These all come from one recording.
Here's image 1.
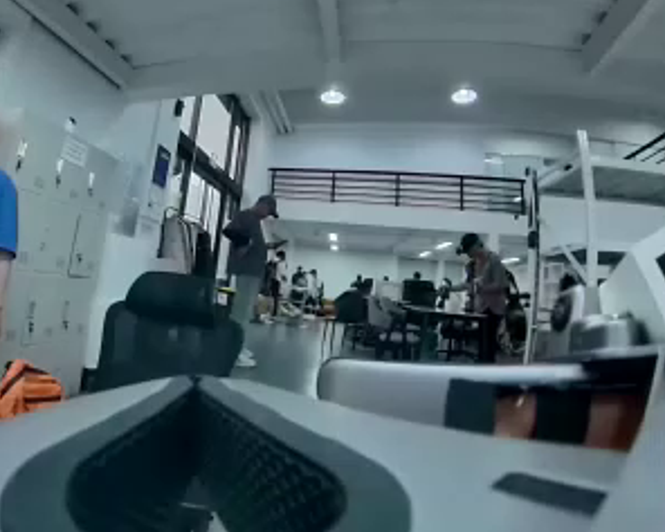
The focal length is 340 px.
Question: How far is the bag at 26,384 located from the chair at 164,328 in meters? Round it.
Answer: 0.5 metres

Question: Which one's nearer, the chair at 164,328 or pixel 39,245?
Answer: the chair at 164,328

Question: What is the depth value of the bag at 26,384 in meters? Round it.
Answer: 0.6 metres

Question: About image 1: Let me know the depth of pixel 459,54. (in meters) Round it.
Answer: 2.2 metres

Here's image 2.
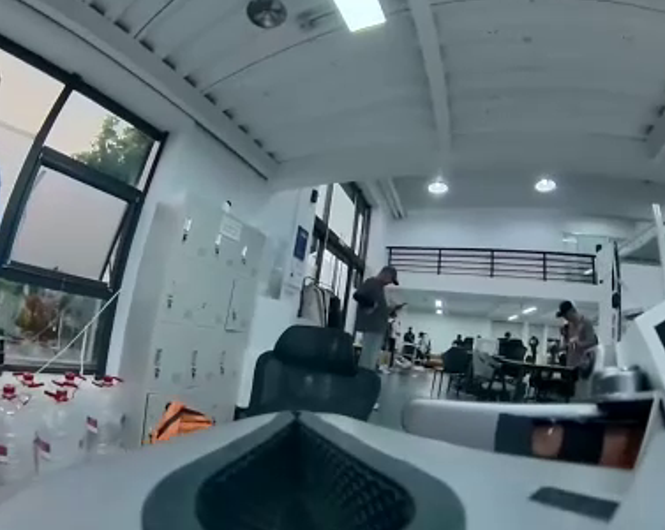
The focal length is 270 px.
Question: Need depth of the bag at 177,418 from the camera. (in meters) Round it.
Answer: 0.6 metres

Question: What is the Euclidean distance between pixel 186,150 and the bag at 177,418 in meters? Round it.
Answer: 2.2 metres

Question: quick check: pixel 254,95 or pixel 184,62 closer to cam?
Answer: pixel 184,62

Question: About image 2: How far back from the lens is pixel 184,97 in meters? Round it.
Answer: 1.8 metres

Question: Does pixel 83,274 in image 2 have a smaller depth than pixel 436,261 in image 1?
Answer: yep

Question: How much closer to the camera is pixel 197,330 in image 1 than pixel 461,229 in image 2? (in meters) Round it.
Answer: 4.1 metres

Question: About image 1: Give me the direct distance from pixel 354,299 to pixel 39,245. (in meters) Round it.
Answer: 3.9 metres

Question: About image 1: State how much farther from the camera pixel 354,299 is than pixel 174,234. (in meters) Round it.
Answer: 1.3 metres

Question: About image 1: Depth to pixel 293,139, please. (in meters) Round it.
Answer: 5.5 metres

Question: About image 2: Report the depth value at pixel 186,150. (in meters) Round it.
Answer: 2.0 metres

